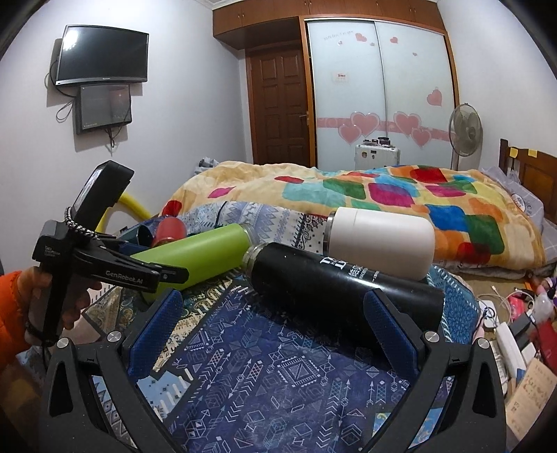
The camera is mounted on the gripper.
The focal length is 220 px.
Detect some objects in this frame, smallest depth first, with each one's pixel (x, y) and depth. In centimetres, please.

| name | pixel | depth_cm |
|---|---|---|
| black bottle | [328, 293] | 17.2 |
| white bottle | [399, 245] | 20.8 |
| green bottle | [206, 255] | 26.1 |
| red cup | [170, 229] | 31.7 |
| white case | [367, 157] | 152.1 |
| brown wooden door | [278, 93] | 234.7 |

